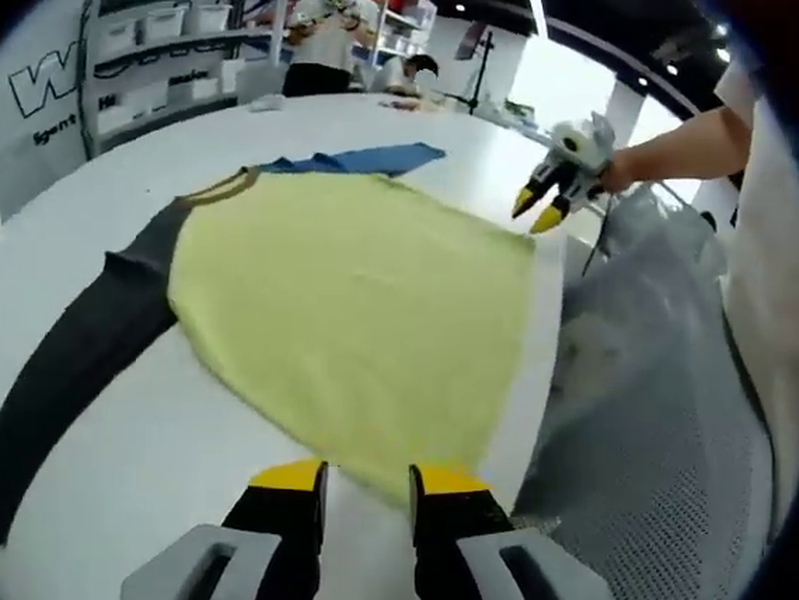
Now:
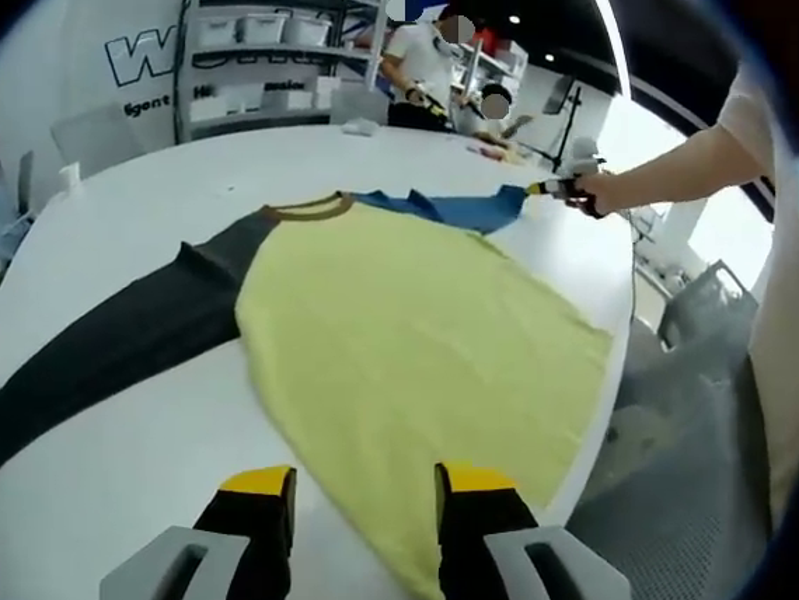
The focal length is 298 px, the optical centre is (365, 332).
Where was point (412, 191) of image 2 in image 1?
[317, 153]
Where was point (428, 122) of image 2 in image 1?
[336, 85]
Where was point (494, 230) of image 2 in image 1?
[405, 171]
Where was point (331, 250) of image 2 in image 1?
[249, 221]
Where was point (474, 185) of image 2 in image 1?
[386, 136]
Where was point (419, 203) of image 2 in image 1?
[324, 161]
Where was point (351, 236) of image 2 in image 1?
[265, 204]
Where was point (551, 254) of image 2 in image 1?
[469, 184]
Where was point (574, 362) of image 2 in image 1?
[507, 277]
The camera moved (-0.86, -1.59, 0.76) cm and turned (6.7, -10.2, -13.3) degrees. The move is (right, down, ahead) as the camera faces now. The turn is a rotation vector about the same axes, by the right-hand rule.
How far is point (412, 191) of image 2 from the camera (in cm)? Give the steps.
Match in image 1: (317, 153)
Lens distortion: too large to triangulate
Estimated depth ≈ 44.5 cm
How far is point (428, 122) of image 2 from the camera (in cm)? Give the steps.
Match in image 1: (336, 85)
Lens distortion: too large to triangulate
Estimated depth ≈ 129.2 cm
